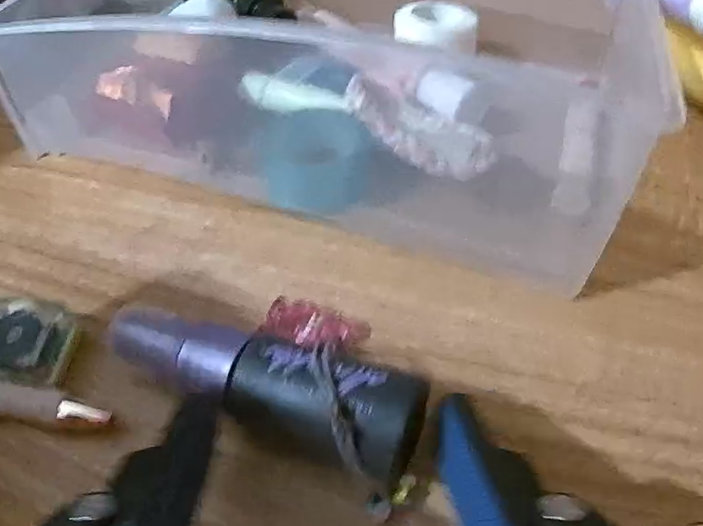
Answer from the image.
Question: Would nudging the purple cap at (x=186, y=356) rightward in the camera's view give it more room from the tape roll at (x=422, y=23)?
Answer: no

Question: A puck slides from the purple cap at (x=186, y=356) horizontally toward the right border of the image. Will it go over the image's central vertical line?
Answer: yes

